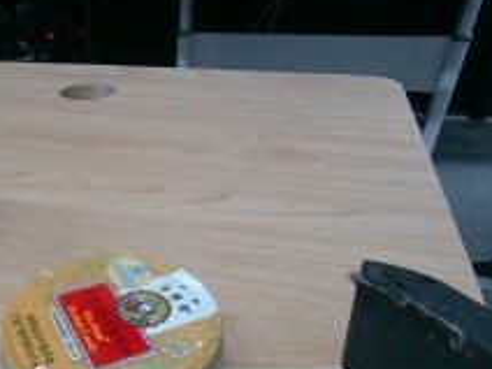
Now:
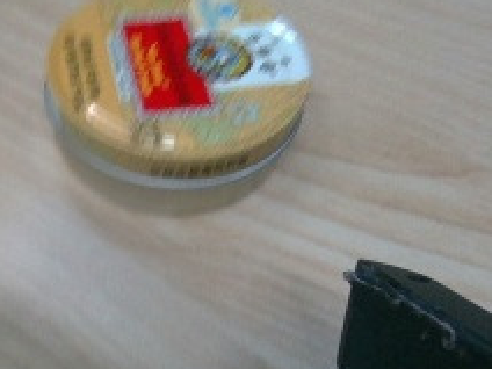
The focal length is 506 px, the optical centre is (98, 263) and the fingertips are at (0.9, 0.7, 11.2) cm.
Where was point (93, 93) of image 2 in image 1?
[48, 358]
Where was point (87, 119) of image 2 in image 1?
out of view
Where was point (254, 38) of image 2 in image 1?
[166, 286]
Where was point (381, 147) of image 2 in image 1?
[293, 348]
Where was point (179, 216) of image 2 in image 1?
out of view
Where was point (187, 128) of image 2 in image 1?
out of view
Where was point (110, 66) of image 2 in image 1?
[56, 332]
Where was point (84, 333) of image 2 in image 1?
out of view
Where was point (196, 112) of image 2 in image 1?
[138, 357]
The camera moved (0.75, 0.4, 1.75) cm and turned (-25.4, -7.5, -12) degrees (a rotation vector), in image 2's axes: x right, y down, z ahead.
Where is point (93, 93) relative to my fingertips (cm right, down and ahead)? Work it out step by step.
Same point in image 1: (48, 358)
Lens distortion: small
Corrected for the turn = (48, 358) rotated by (25.4, 7.5, 12) degrees = (120, 125)
Shift in y = 125 - 93 = 32 px
Pixels from centre = 125 - 263 = -138 px
Depth = (focal length * move down - pixels from centre * move ahead) / shift = (506 * 0.4 - (-138) * 1.75) / 32 = (202.4 - (-241.5)) / 32 = 443.9 / 32 = 13.9 cm
Right of the camera = (x - centre x) * depth / focal length = (93 - 98) * 13.9 / 506 = -0.1 cm
Down from the camera = (y - centre y) * depth / focal length = (93 - 263) * 13.9 / 506 = -4.7 cm
From the fingertips = (right, down, depth) - fingertips = (-0.1, -4.7, 13.9) - (0.9, 0.7, 11.2) = (-1.0, -5.4, 2.7) cm
Would closing now pinch that exact spot? no
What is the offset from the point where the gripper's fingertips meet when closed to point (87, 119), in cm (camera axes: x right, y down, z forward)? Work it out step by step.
Same point in image 1: out of view, so can't triangulate
Depth by eye ≈ 12.6 cm
Right of the camera = (x - centre x) * depth / focal length = (87 - 98) * 12.6 / 506 = -0.3 cm
Down from the camera = (y - centre y) * depth / focal length = (119 - 263) * 12.6 / 506 = -3.6 cm
From the fingertips = (right, down, depth) - fingertips = (-0.3, -3.6, 12.6) - (0.9, 0.7, 11.2) = (-1.2, -4.3, 1.4) cm
Would closing now pinch that exact spot? no
